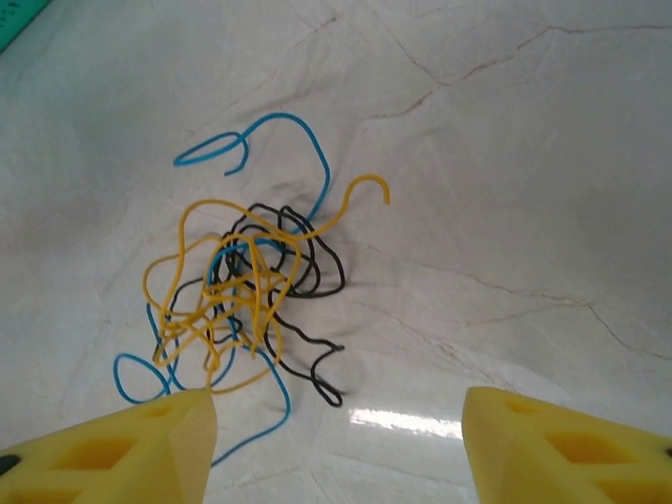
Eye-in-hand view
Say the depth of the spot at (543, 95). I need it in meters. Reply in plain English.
Somewhere near 0.129 m.
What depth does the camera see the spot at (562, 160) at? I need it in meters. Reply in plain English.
It's about 0.127 m away.
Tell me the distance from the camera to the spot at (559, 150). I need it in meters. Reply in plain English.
Depth: 0.127 m.
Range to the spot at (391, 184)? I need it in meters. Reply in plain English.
I'd say 0.159 m.
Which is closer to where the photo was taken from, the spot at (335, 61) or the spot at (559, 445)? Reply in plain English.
That would be the spot at (559, 445).
